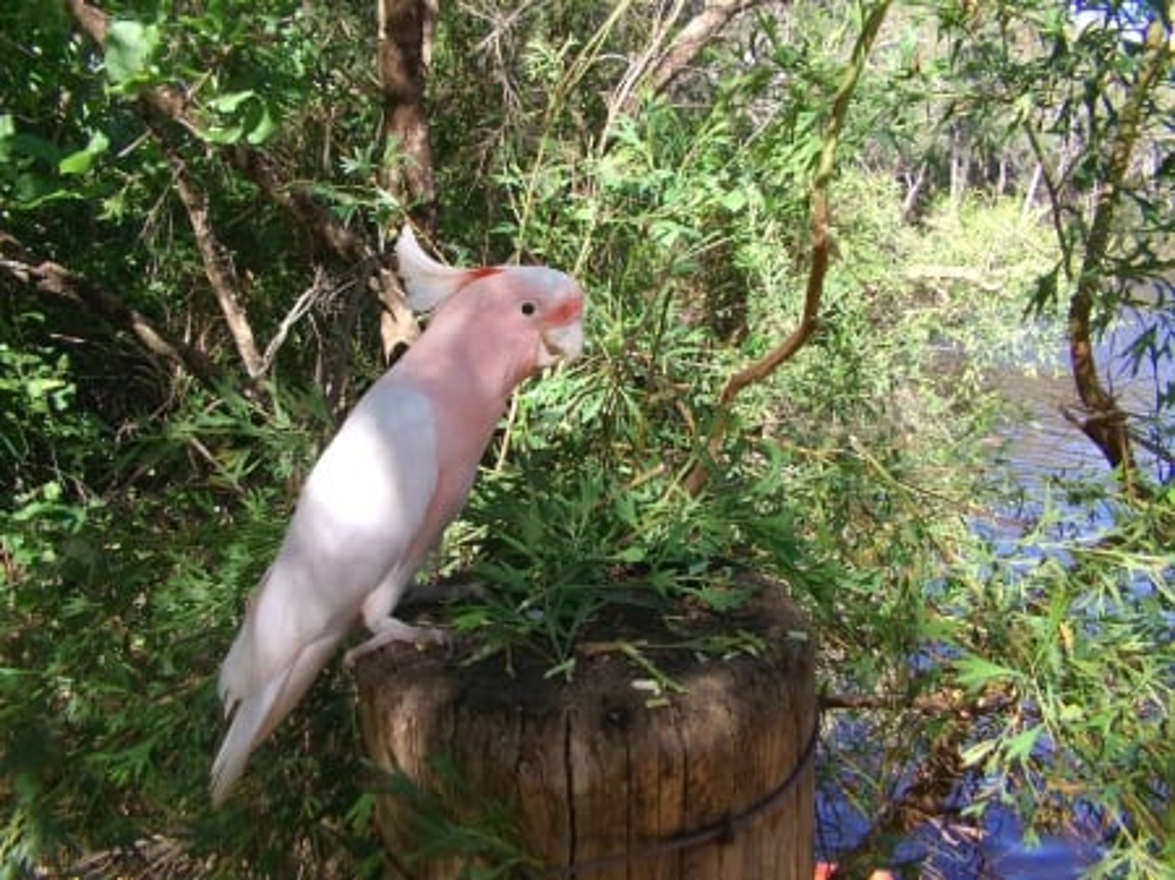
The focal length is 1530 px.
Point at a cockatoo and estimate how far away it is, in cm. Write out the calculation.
Location: (390, 484)
Edge pixels: (212, 797), (526, 270)
Apparent size = √((526 - 212)² + (797 - 270)²) = 613 px
True size ≈ 35.0 cm
Depth = focal length · true size / apparent size = 1530 · 35.0 / 613 = 87.4 cm
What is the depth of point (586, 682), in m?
0.779
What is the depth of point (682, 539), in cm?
88.6
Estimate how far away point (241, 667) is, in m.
0.884
